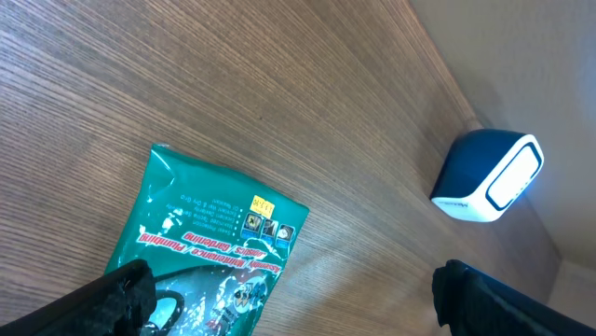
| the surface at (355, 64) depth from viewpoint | 29.7 cm |
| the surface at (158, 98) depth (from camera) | 20.3 cm |
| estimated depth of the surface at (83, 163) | 18.4 cm |
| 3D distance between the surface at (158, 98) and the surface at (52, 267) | 12.3 cm |
